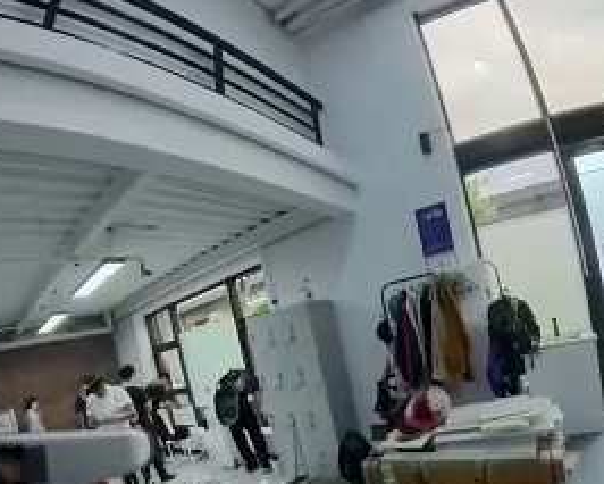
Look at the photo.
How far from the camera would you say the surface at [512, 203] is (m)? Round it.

2.9 metres

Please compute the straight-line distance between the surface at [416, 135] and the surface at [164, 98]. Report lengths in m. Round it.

2.3 metres

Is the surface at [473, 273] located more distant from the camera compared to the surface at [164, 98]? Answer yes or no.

Yes

